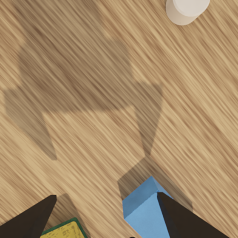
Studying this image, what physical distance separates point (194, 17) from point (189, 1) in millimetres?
13

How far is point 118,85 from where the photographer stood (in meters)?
0.191

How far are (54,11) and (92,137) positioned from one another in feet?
0.417

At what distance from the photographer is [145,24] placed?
0.184m

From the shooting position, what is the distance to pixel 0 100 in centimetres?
18.9

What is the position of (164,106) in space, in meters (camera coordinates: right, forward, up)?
(0.047, 0.195, 0.013)

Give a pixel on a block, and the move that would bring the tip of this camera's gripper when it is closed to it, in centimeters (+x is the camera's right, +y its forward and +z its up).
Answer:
(145, 210), offset (3.6, 0.6, -1.6)

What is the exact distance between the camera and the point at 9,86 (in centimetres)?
18.7

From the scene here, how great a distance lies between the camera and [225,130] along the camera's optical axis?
20.1cm

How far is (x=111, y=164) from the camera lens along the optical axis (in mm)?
202

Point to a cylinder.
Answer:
(184, 10)

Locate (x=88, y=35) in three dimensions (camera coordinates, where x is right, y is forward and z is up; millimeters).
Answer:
(-30, 183, 82)

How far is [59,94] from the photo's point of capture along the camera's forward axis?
190 mm

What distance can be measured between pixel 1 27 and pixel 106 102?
0.122 m

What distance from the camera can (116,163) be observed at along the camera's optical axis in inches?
7.95

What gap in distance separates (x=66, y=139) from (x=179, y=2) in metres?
0.164

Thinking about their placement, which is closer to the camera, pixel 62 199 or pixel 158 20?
pixel 158 20

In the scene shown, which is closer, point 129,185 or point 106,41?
point 106,41

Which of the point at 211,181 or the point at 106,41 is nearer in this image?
the point at 106,41
